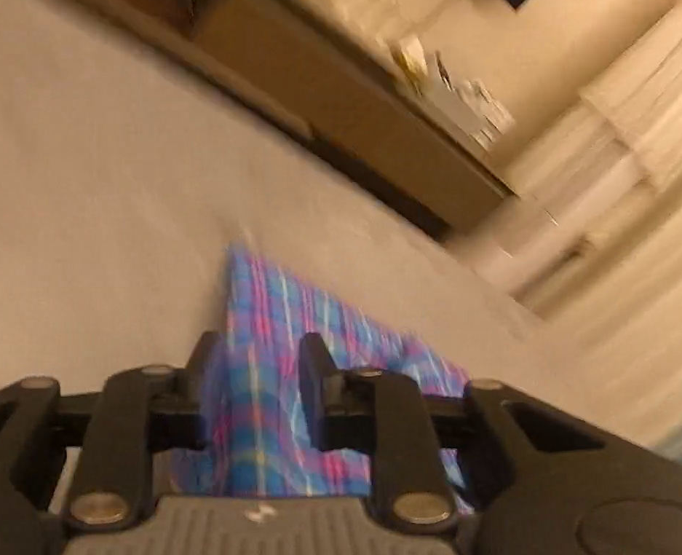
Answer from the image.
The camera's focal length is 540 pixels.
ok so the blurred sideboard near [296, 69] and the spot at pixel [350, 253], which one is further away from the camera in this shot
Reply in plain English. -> Between the blurred sideboard near [296, 69] and the spot at pixel [350, 253], the greater distance from the camera belongs to the blurred sideboard near [296, 69].
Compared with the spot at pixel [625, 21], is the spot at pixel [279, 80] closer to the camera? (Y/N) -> Y
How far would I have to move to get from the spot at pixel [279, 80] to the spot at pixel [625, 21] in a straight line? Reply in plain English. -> The spot at pixel [279, 80] and the spot at pixel [625, 21] are 1.5 m apart.
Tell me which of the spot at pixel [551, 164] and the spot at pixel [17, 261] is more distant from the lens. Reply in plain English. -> From the camera's viewpoint, the farther of the spot at pixel [551, 164] and the spot at pixel [17, 261] is the spot at pixel [551, 164].
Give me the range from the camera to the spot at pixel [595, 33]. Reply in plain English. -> The depth of the spot at pixel [595, 33] is 1.8 m.
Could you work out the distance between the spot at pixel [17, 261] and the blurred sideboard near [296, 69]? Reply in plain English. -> Measured point to point, the spot at pixel [17, 261] and the blurred sideboard near [296, 69] are 1.3 m apart.
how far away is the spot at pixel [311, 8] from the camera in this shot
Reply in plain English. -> The spot at pixel [311, 8] is at a depth of 1.3 m.
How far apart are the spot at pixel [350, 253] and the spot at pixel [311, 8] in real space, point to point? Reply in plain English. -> The actual distance between the spot at pixel [350, 253] and the spot at pixel [311, 8] is close to 1.1 m.
